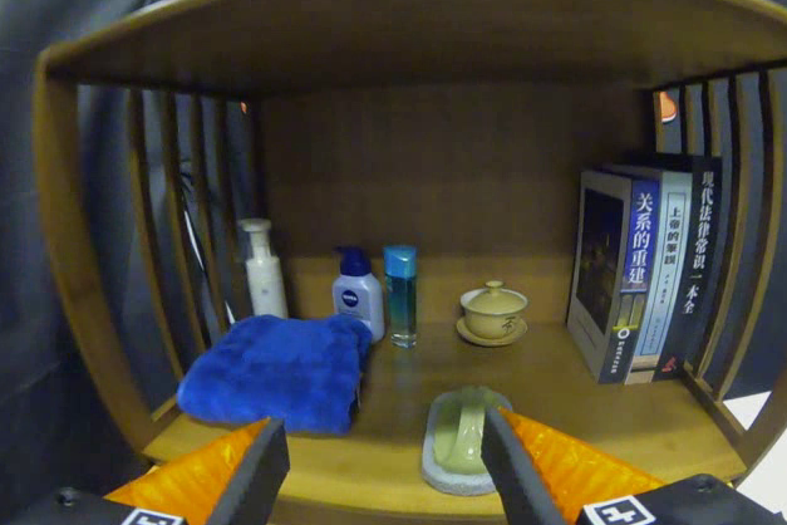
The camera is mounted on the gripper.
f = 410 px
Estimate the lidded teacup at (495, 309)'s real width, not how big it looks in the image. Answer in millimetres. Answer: 83 millimetres
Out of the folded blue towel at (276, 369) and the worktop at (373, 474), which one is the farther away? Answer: It's the folded blue towel.
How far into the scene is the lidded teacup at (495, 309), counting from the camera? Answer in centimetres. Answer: Its depth is about 48.5 centimetres.
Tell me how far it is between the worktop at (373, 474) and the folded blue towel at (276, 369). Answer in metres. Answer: That's roughly 0.145 metres.
